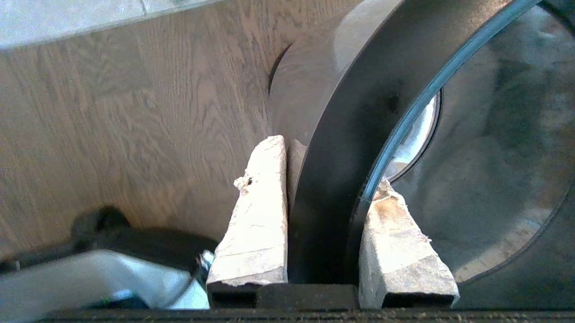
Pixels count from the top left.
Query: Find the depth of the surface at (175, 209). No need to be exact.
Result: approximately 76cm
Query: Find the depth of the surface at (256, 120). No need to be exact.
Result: approximately 71cm
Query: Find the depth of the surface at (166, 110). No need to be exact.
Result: approximately 68cm
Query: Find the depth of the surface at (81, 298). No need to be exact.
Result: approximately 50cm
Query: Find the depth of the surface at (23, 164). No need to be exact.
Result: approximately 67cm
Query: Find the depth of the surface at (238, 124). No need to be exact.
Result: approximately 71cm
